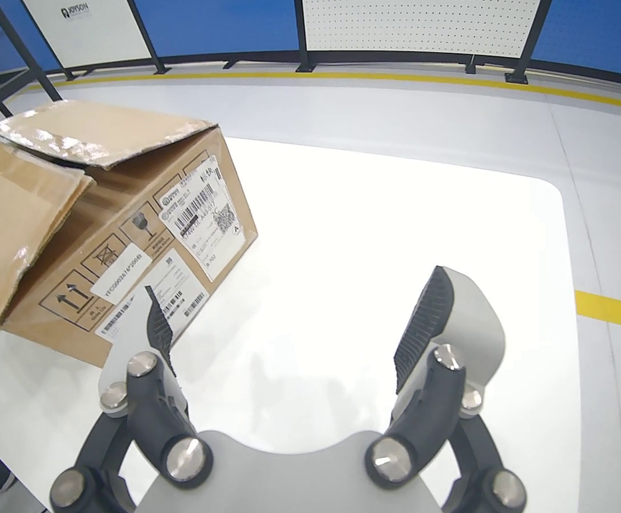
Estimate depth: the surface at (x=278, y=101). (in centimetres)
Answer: 191.9
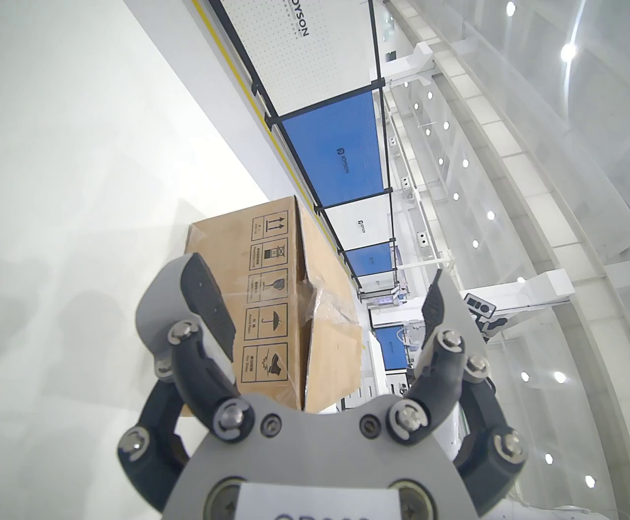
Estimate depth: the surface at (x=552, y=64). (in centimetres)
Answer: 342.4
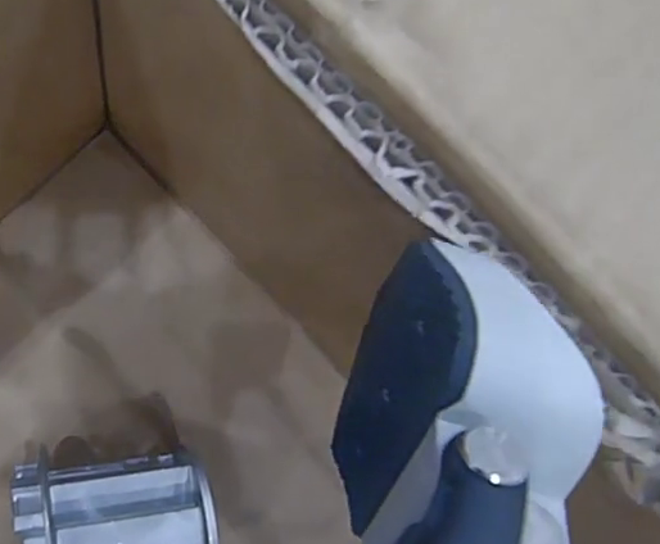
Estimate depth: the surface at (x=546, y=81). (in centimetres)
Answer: 11.3
